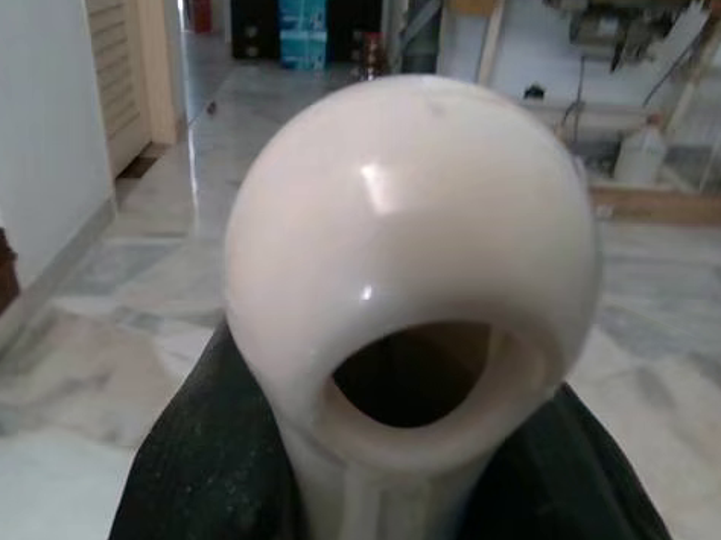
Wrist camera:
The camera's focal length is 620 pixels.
[INFO] camera-to-surface at [336, 502] distance (millimetres): 64
[INFO] the surface at [222, 443] depth value (millimetres): 61
[INFO] Euclidean distance the surface at [409, 489] to the surface at [336, 502] (millimetres): 8
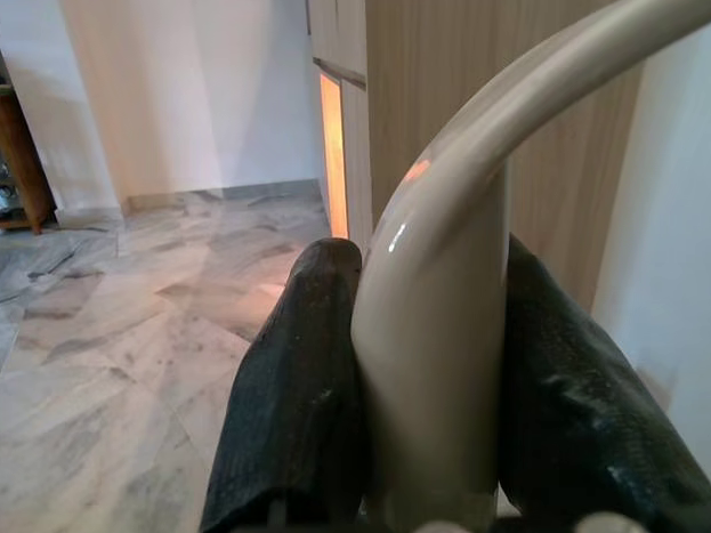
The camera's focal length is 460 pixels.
[INFO] camera-to-surface at [426, 498] distance (millimetres): 64
[INFO] the surface at [549, 191] depth value (millimetres): 803
[INFO] Euclidean distance the surface at [370, 347] to the surface at [635, 42] (millimetres): 59
